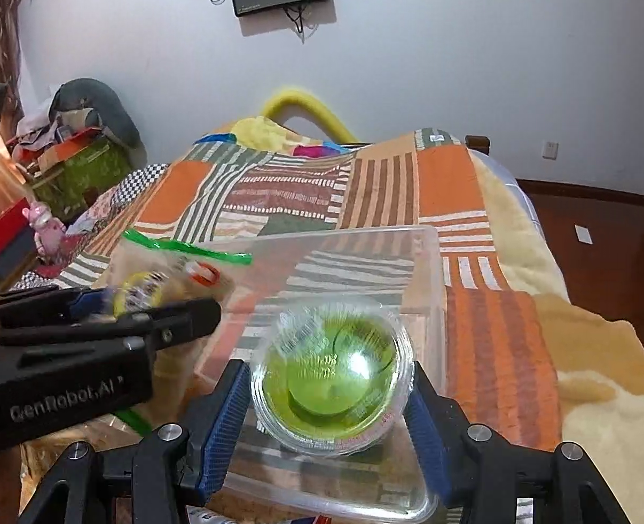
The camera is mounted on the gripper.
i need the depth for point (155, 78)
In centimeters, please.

Maybe 132.0 centimeters.

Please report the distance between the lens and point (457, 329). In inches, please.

Close to 8.1 inches.

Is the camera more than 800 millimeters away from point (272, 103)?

yep

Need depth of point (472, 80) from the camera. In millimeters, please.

Approximately 1182 millimeters.

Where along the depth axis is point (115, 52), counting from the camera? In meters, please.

It's 1.212 meters away.

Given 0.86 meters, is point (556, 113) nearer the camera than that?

nope

